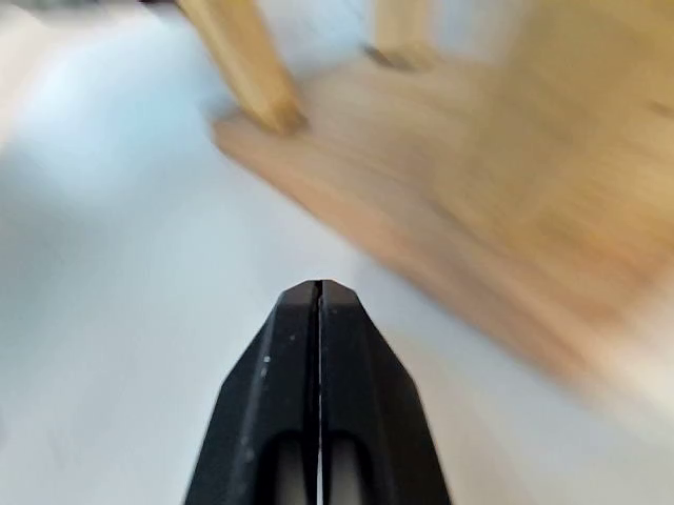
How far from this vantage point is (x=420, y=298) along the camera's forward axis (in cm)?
12.2

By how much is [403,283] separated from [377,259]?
0.016 meters

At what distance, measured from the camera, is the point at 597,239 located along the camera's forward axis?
0.123m

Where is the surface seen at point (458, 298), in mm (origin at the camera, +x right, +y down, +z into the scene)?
(48, 10, 117)

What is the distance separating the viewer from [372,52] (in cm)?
24.2

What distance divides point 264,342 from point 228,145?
0.554 ft

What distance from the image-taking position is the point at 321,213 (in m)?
0.157

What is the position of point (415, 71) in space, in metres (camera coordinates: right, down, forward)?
(0.061, -0.137, 0.220)

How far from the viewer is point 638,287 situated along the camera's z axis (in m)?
0.114

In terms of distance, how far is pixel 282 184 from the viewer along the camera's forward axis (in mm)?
172

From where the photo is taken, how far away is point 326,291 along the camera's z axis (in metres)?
0.083

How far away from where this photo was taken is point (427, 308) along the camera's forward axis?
0.120 metres

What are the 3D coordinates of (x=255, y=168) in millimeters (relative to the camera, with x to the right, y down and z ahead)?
(-41, -58, 183)

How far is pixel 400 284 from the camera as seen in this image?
0.126 metres
